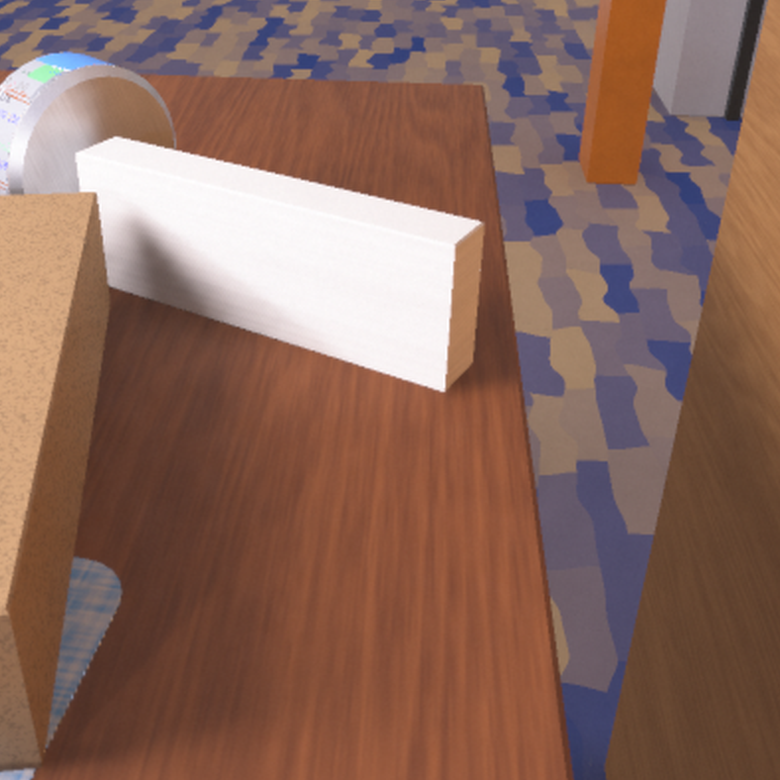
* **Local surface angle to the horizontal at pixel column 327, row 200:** 0°
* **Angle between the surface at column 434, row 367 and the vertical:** 0°
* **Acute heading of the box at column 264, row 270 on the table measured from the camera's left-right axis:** 29°
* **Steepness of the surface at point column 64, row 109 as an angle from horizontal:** 90°
